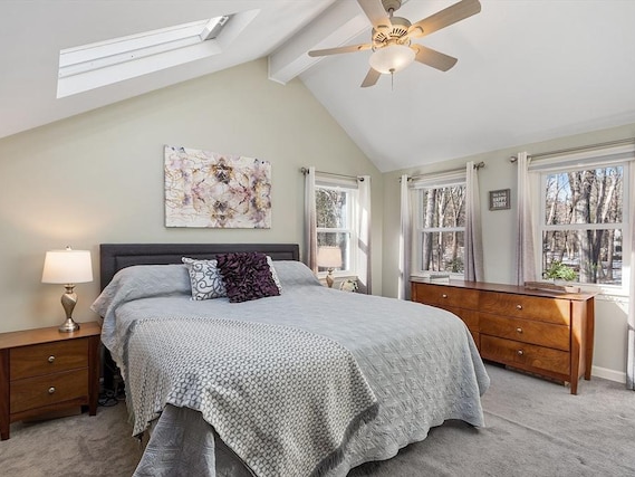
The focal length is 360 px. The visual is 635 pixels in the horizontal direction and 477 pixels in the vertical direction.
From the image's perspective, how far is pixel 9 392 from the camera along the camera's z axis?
2210 mm

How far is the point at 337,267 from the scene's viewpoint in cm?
419

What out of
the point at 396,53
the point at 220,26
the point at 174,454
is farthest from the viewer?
the point at 220,26

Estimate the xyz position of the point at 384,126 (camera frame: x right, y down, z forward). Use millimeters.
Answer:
(819, -1364, 4344)

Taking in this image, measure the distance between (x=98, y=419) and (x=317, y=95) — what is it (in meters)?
3.87

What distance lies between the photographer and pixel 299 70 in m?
3.75

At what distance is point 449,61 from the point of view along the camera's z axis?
7.55ft

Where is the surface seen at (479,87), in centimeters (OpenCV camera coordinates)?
(153, -142, 336)

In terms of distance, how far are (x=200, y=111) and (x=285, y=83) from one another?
1.13 meters

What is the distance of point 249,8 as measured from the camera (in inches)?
89.0

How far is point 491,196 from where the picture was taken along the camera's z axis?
3.89 metres

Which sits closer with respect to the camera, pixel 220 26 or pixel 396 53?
pixel 396 53

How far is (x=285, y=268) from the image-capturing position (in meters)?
3.49

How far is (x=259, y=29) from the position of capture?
9.55 ft

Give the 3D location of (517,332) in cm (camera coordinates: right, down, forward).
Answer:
(181, 85, 322)

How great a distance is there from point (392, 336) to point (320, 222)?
9.20 feet

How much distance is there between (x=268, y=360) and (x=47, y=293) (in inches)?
90.3

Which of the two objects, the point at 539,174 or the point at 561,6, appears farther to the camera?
the point at 539,174

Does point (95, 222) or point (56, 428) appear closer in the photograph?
point (56, 428)

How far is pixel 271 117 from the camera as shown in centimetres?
400

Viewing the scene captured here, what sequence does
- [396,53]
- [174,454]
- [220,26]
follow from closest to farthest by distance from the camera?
1. [174,454]
2. [396,53]
3. [220,26]

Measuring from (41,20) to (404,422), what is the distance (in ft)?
7.94

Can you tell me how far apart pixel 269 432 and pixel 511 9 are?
3.18 meters
